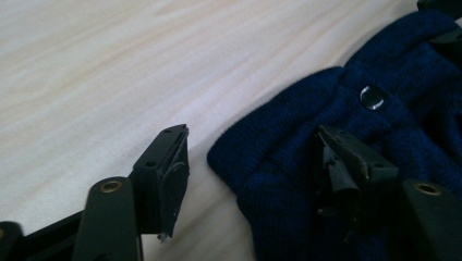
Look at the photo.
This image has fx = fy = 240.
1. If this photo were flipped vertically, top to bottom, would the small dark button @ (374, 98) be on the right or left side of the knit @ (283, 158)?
right
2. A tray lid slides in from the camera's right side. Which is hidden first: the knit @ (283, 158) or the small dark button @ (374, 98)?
the small dark button
